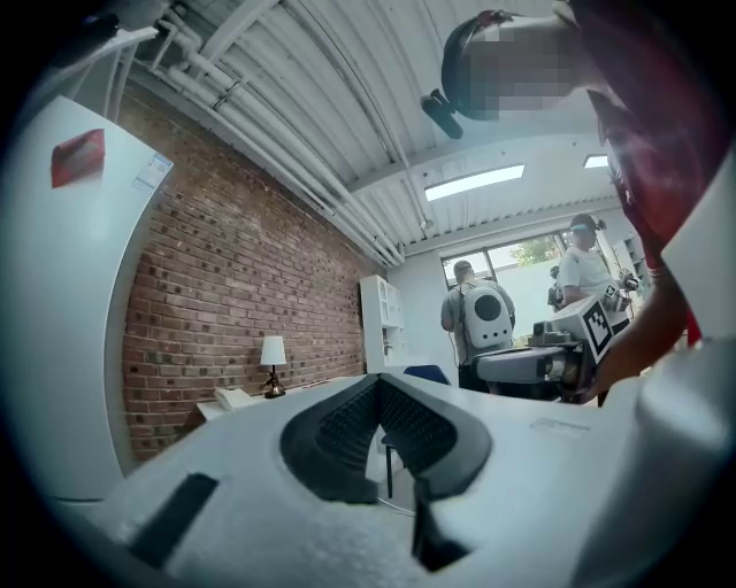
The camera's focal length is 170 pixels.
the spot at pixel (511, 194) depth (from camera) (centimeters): 211.8
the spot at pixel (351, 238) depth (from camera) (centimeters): 252.6
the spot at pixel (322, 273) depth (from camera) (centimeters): 178.5
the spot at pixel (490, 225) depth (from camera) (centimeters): 279.7
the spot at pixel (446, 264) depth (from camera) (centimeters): 344.7
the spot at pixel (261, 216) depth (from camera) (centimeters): 119.3
